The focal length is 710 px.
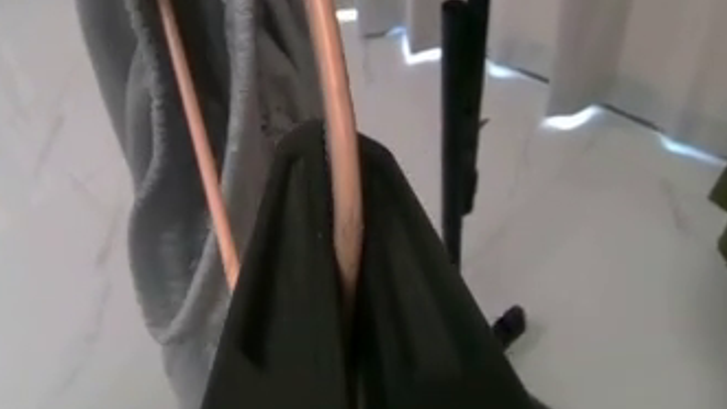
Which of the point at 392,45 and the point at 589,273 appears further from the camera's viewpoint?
the point at 392,45

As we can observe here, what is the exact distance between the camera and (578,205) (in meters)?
1.46

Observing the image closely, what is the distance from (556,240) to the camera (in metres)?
1.41

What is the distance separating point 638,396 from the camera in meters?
1.20

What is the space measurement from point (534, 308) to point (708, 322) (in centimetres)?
27.9

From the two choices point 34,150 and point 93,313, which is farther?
point 34,150

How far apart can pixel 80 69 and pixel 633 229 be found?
1425mm

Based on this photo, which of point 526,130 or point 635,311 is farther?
point 526,130

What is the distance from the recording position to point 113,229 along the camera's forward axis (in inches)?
57.66

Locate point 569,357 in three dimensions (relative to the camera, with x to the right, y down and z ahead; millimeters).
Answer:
(340, 254, 1250)

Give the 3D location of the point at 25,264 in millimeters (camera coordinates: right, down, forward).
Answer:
(-715, 129, 1420)

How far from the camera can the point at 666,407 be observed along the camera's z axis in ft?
3.89

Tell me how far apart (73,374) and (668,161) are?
1.24 meters

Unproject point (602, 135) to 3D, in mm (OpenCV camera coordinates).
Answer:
(505, -151, 1579)

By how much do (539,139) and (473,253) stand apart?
34.5cm

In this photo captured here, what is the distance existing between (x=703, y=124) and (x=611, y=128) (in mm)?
179

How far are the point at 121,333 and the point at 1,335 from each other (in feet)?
0.81

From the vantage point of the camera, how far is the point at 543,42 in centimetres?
160.8

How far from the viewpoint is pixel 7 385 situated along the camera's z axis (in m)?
1.23

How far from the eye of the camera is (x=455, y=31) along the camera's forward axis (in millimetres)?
670

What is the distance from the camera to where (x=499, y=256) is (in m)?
1.40
